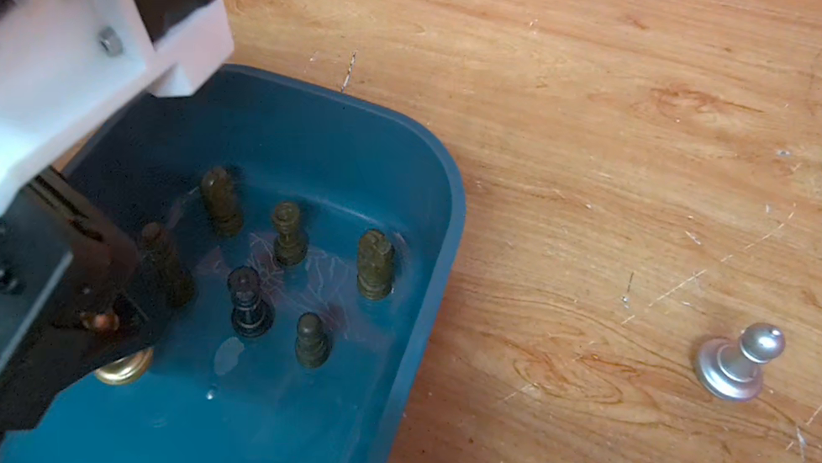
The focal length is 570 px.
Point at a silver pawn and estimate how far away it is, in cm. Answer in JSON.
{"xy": [734, 363], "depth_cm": 23.6}
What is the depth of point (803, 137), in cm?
32.7
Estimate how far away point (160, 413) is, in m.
0.248
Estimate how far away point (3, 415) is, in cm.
13.5
